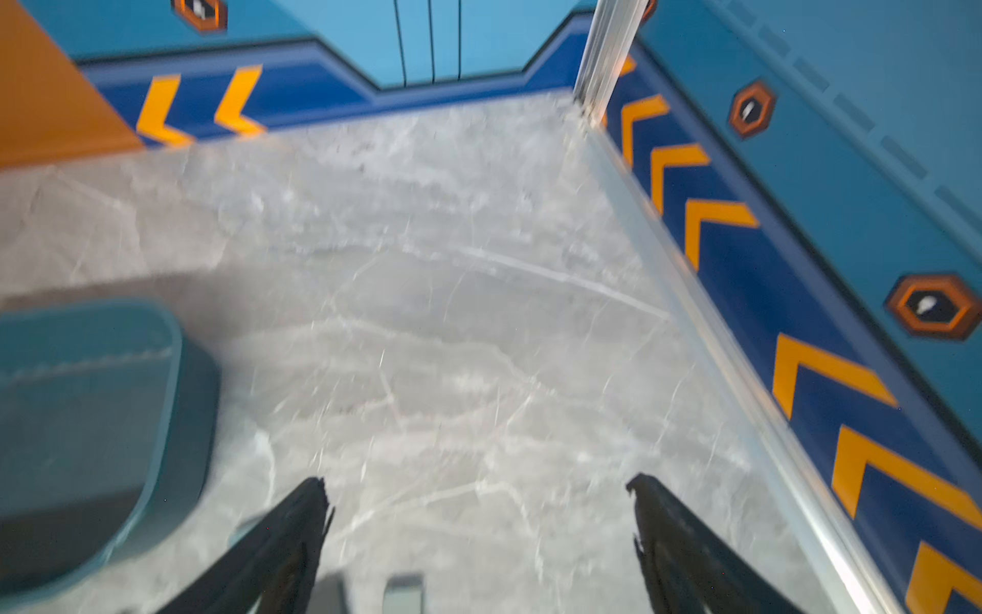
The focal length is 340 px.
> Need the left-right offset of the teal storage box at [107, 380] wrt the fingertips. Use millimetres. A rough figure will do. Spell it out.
three hundred millimetres left
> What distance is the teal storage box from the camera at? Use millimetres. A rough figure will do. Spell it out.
two hundred seventy-five millimetres
